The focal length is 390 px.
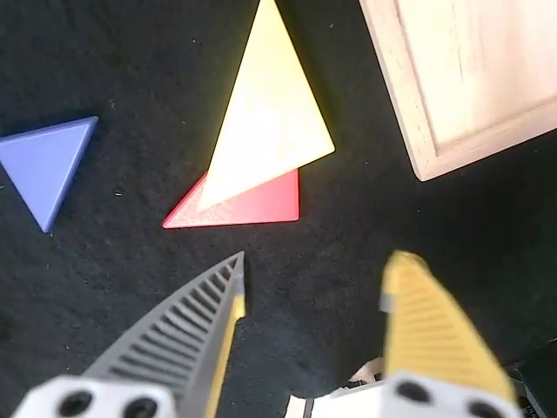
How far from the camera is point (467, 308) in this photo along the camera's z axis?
0.787ft

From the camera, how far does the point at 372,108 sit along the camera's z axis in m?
0.176

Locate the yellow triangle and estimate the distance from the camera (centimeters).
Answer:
[265,122], 16.2 centimeters

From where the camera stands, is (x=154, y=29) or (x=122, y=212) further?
(x=122, y=212)

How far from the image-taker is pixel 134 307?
0.230 meters

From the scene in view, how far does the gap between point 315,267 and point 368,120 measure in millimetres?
86

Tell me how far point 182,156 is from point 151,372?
0.387 ft

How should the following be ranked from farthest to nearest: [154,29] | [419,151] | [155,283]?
[155,283] > [419,151] > [154,29]

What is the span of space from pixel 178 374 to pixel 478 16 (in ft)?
0.558

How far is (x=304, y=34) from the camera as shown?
15.9 cm

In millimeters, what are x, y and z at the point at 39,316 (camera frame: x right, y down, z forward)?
(-133, 65, 230)

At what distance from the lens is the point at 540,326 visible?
9.87 inches

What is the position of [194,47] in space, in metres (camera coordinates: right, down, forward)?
(-0.030, -0.063, 0.160)

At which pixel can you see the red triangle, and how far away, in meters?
[253, 200], 0.187 meters

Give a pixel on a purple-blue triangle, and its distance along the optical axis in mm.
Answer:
(43, 160), 175 mm

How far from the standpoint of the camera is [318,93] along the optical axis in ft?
0.563

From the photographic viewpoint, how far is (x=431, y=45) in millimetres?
164

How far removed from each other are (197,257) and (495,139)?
0.512 ft

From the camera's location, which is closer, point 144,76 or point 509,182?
point 144,76

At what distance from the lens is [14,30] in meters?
0.155
